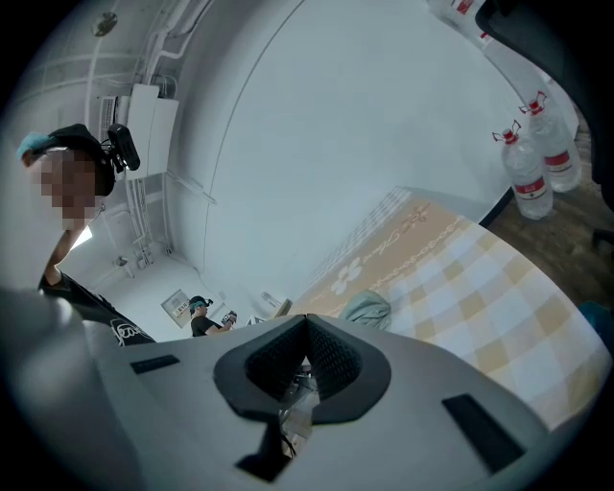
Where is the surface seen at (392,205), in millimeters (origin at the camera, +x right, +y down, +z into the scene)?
(395, -172, 594)

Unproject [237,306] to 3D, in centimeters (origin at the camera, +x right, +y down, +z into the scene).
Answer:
(-125.0, 114.8, 237.1)

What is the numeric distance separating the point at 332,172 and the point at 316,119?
0.370m

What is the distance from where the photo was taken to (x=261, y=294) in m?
1.833

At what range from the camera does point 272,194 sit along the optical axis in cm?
112.7

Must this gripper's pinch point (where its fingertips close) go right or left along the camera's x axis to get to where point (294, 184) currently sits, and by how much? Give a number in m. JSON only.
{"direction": "left", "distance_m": 0.084}

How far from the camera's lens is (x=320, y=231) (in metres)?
1.123

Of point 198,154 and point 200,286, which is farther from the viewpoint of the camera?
point 200,286

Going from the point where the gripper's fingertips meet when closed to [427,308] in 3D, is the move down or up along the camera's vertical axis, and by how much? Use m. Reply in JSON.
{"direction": "down", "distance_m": 0.046}

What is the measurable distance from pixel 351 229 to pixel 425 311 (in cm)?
88.6

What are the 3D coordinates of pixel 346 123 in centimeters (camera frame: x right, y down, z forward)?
(24.8, -73.6, 72.2)

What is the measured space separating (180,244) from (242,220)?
6.114 feet

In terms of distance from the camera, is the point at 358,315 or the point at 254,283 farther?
the point at 254,283

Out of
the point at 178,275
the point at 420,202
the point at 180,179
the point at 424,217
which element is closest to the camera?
the point at 424,217

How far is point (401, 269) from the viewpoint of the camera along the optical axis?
29.2 centimetres

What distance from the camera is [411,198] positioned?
18.28 inches

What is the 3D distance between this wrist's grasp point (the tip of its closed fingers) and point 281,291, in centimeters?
165.9

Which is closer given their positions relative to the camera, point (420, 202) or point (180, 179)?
point (420, 202)

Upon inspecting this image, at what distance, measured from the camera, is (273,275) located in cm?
157.6

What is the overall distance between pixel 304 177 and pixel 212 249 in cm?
166.3

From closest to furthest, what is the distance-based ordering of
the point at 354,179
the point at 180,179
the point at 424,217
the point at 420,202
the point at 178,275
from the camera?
the point at 424,217 → the point at 420,202 → the point at 354,179 → the point at 180,179 → the point at 178,275

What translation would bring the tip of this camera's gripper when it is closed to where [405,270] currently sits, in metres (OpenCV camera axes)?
(0.223, 0.007, 0.171)

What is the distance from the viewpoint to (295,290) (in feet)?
5.118

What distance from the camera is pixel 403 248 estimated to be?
335mm

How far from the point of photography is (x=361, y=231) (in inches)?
31.03

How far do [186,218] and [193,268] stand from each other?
1.158m
